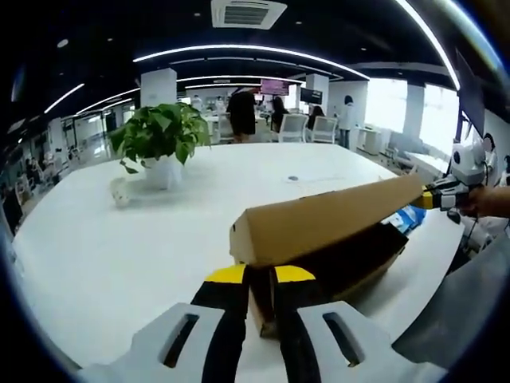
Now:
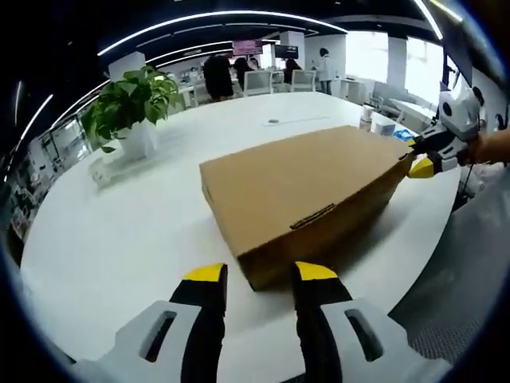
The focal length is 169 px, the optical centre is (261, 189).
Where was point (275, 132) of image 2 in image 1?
[294, 191]
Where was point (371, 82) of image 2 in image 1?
[388, 132]
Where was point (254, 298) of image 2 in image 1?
[259, 343]
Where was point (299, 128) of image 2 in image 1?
[316, 189]
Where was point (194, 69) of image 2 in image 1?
[221, 99]
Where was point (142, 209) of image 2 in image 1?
[162, 244]
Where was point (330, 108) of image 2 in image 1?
[346, 166]
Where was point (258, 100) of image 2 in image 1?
[280, 148]
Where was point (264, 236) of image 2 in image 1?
hidden
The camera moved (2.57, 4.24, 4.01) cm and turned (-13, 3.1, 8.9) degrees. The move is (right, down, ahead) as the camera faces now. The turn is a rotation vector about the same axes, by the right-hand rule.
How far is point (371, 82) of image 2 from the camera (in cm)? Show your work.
Match in image 1: (388, 132)
Lens distortion: too large to triangulate
Depth ≈ 340.2 cm
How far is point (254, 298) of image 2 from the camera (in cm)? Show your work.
Match in image 1: (259, 343)
Lens distortion: too large to triangulate
Depth ≈ 16.7 cm
